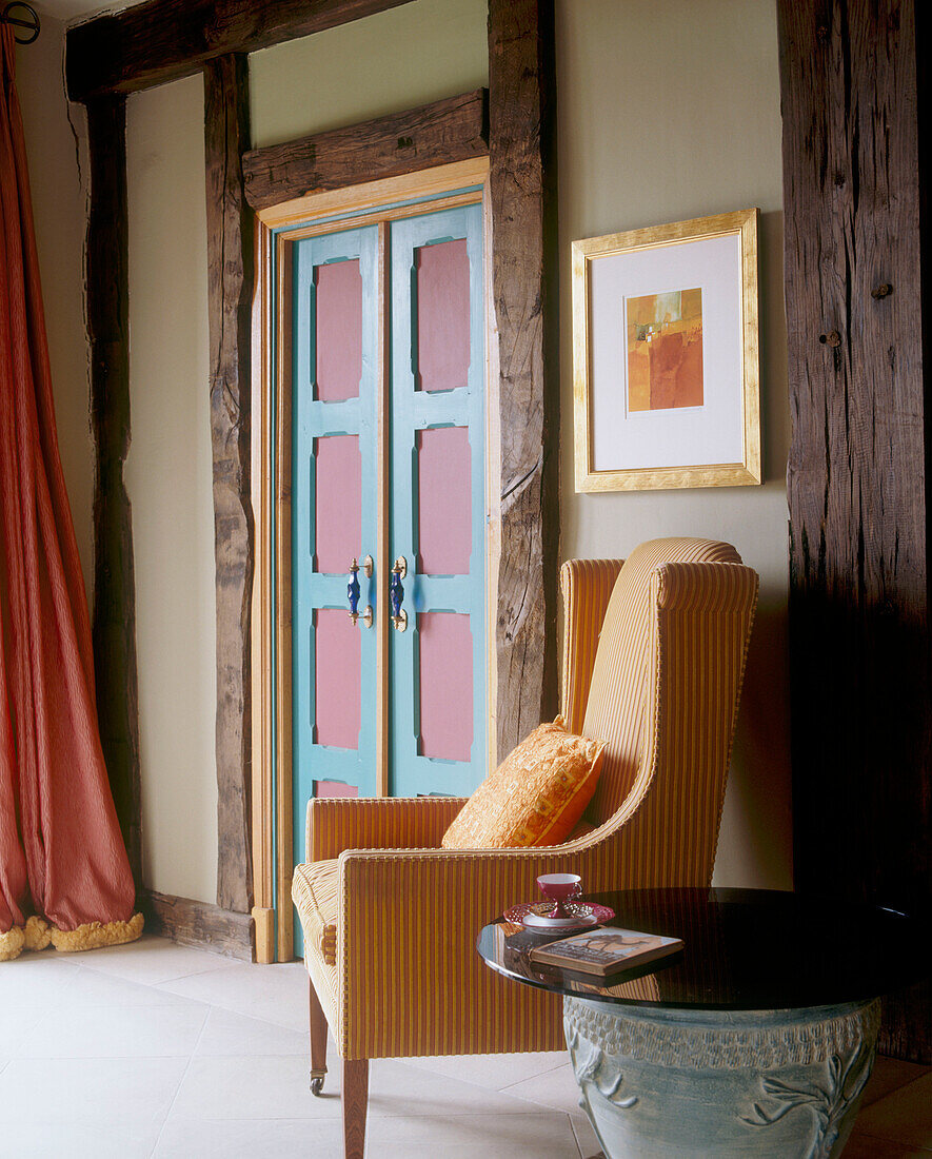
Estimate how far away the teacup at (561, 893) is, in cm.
169.1
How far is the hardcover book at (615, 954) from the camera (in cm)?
153.9
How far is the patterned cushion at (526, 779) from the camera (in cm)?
207.8
